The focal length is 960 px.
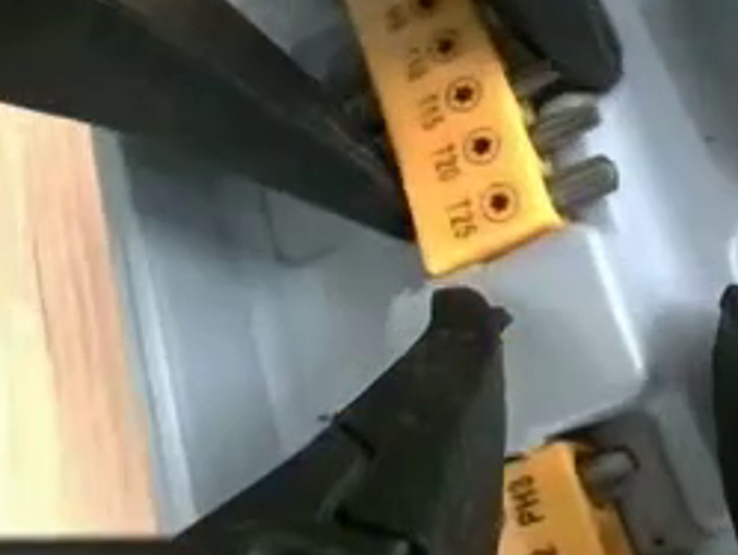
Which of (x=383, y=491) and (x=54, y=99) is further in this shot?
(x=54, y=99)

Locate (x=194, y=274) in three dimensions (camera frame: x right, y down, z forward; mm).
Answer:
(-24, -1, 145)

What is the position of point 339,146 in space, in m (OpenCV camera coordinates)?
(-0.003, -0.016, 0.119)

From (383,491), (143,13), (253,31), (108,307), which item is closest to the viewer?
(383,491)

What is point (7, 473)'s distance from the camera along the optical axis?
0.562 feet

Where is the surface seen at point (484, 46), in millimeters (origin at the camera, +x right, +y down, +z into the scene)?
(15, -30, 122)

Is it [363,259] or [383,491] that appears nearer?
[383,491]

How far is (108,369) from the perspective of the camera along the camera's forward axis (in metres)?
0.164

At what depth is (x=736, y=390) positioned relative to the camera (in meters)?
0.088

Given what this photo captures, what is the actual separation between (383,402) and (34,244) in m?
0.117

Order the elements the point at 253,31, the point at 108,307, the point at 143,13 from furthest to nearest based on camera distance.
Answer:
the point at 108,307
the point at 253,31
the point at 143,13

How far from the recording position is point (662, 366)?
0.359ft

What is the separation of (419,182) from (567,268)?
0.023m

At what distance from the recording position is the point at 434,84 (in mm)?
125

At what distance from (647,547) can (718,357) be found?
26 mm

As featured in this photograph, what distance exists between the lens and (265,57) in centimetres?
12.1

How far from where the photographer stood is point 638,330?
0.353ft

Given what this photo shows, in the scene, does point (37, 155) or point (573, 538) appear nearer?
point (573, 538)

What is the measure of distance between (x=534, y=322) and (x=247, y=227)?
5.5 centimetres

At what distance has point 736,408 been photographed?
3.50 inches

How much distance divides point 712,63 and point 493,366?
54mm

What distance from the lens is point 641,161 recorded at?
11.7 centimetres
